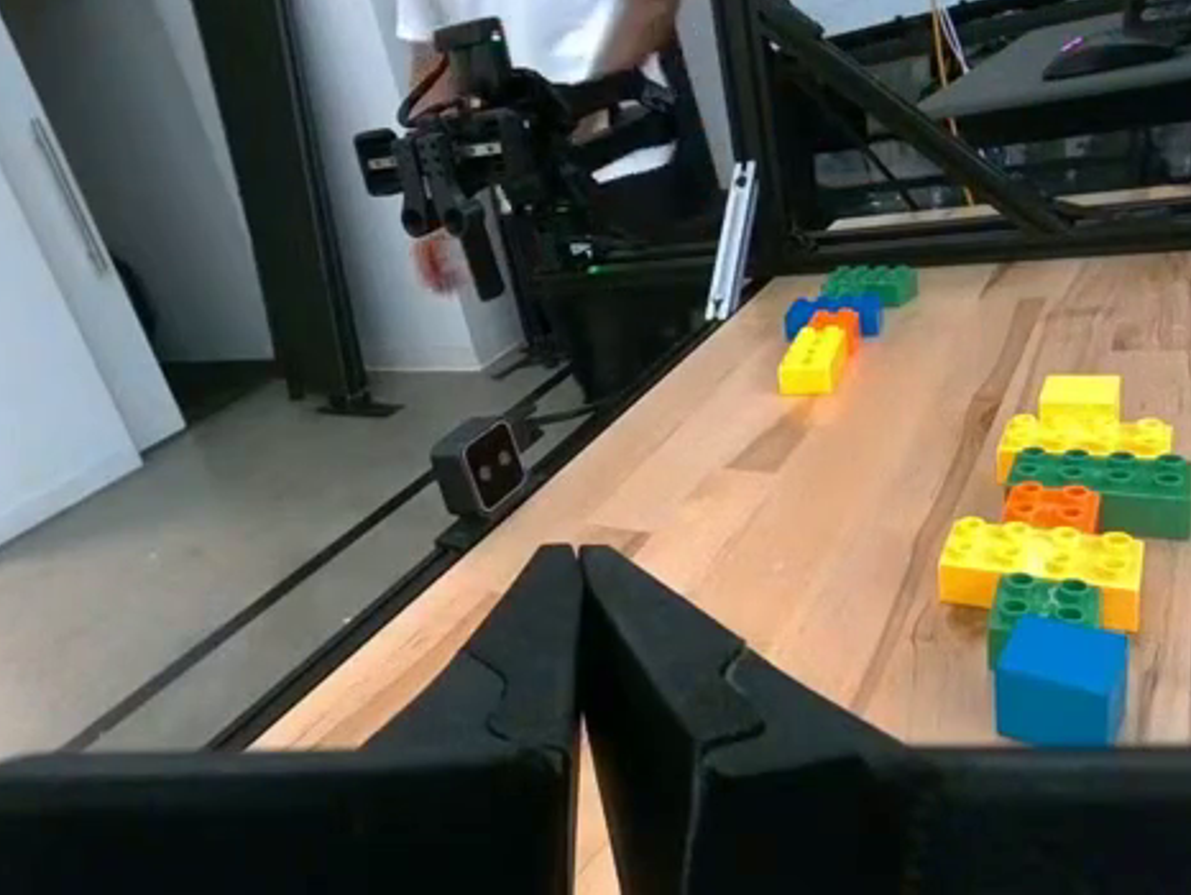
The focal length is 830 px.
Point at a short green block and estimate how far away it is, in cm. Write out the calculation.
Pixel: (1033, 597)
Endpoints: (989, 626), (1091, 585)
Apparent size = √((1091 - 989)² + (626 - 585)²) = 110 px
Physical size ≈ 4.0 cm
Distance = focal length · physical size / apparent size = 830 · 4.0 / 110 = 30.2 cm
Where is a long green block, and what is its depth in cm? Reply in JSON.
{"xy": [1146, 487], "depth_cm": 33.5}
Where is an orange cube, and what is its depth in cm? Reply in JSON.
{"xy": [1044, 507], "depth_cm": 33.6}
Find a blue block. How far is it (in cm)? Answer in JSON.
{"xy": [1061, 668], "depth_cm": 25.1}
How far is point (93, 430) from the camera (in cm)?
269.9
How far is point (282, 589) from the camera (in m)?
1.792
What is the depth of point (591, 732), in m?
0.091
